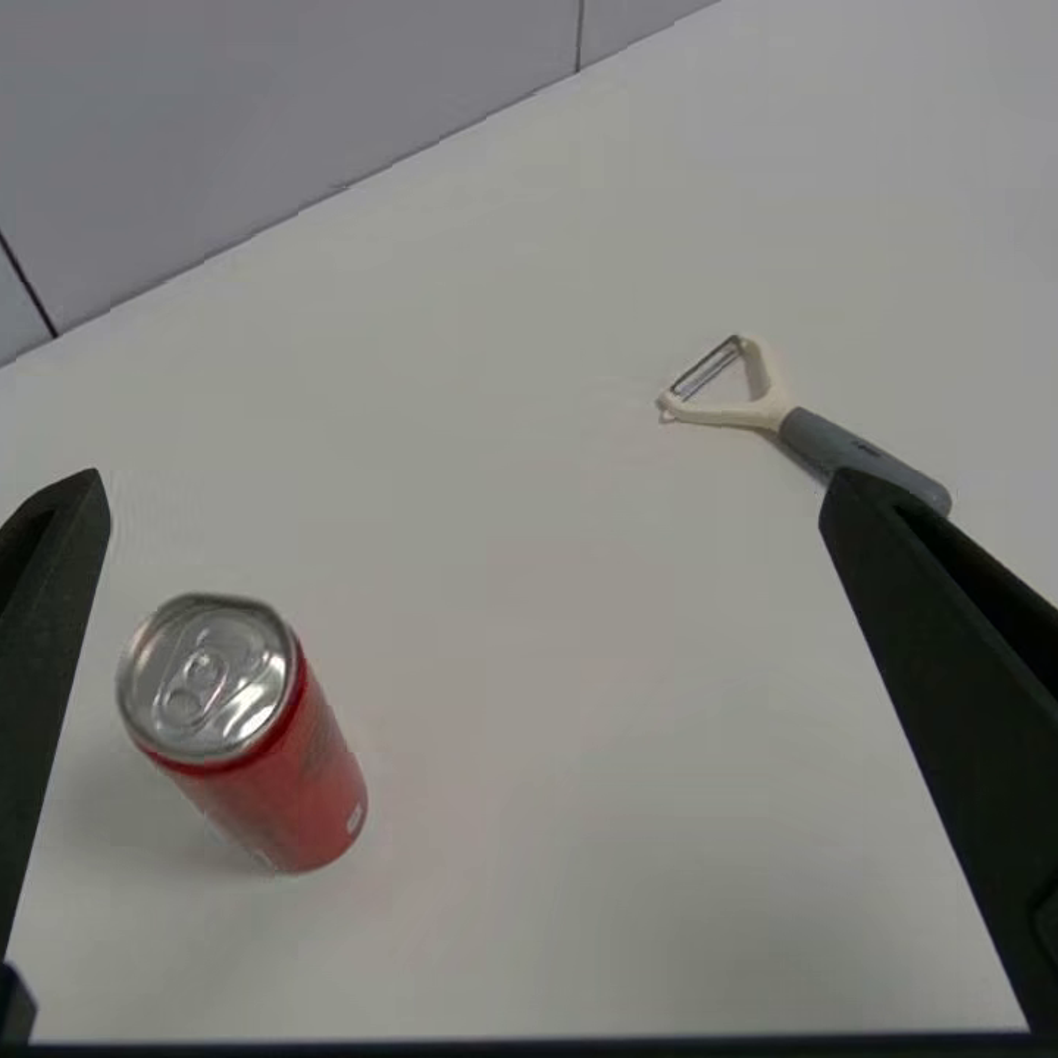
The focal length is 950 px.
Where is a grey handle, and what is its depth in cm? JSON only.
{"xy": [826, 445], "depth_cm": 45.2}
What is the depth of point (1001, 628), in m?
0.093
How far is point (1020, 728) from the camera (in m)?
0.082
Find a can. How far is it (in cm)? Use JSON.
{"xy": [225, 710], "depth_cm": 27.6}
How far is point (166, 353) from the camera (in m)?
0.565
